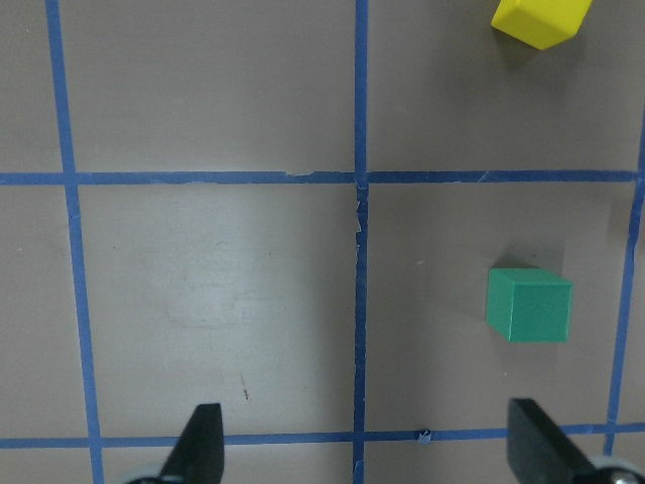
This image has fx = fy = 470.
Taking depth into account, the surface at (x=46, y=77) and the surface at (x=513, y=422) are 16.0 inches apart.
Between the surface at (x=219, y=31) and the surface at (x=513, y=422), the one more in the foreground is the surface at (x=513, y=422).
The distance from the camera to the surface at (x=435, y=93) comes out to 15.1 inches.
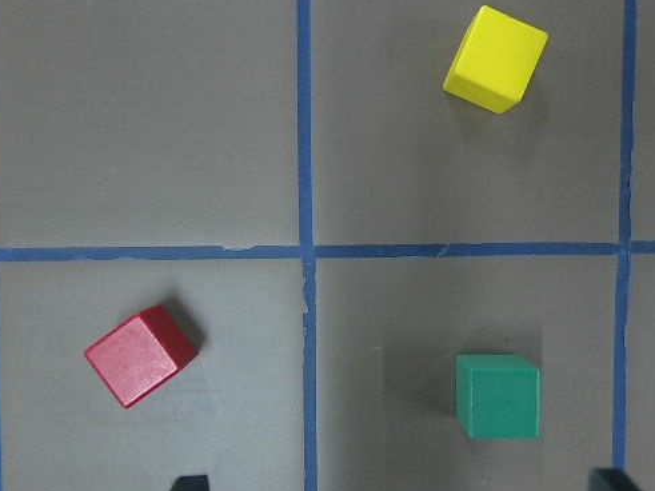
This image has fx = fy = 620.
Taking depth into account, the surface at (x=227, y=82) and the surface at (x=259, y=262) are 5.4 inches apart.
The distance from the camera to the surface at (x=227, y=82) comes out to 18.5 inches.
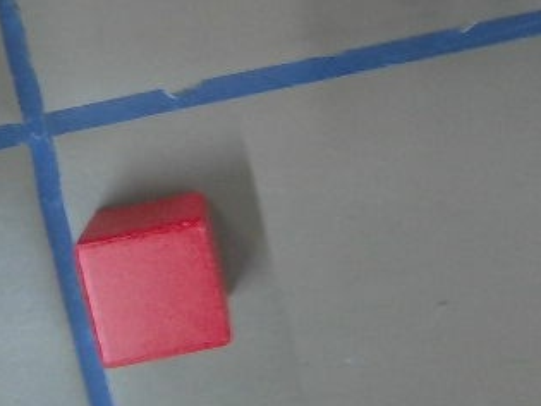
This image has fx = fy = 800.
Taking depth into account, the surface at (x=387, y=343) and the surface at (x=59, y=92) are 6.9 inches apart.
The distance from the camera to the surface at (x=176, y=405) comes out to 14.0 inches.
